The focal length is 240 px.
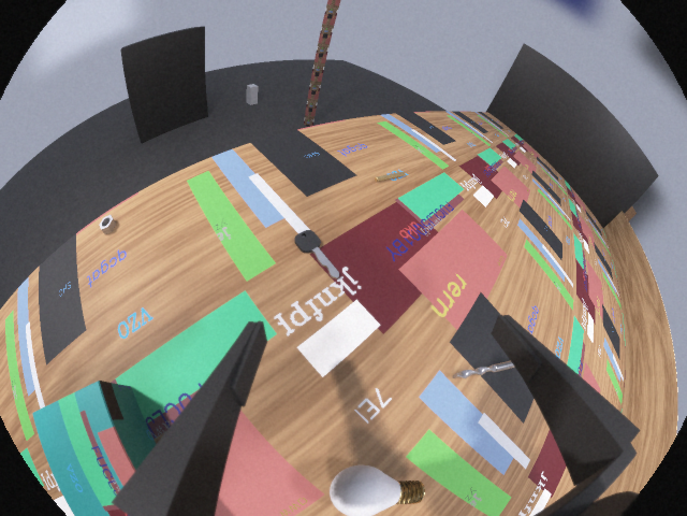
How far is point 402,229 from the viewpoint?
22.0 cm

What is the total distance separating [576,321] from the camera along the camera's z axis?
0.724 ft

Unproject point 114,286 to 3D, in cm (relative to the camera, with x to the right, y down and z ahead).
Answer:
(-18.4, 2.3, 12.4)

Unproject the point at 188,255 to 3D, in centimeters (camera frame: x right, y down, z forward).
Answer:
(-12.1, -0.2, 15.6)

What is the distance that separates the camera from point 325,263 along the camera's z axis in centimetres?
17.8

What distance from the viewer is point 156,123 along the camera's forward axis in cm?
140.4

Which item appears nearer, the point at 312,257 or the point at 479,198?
the point at 312,257

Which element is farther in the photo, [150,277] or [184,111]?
[184,111]

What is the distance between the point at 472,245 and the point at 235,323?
0.796 feet

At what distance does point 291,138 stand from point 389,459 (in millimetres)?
337

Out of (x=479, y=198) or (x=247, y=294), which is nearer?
(x=247, y=294)

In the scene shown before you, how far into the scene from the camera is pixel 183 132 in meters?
1.59

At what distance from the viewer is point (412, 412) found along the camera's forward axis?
0.435ft

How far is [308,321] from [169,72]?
236.8cm

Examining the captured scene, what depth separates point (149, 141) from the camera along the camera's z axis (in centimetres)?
145.9

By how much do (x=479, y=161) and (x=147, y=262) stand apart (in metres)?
0.52

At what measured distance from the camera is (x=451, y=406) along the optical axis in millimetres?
138
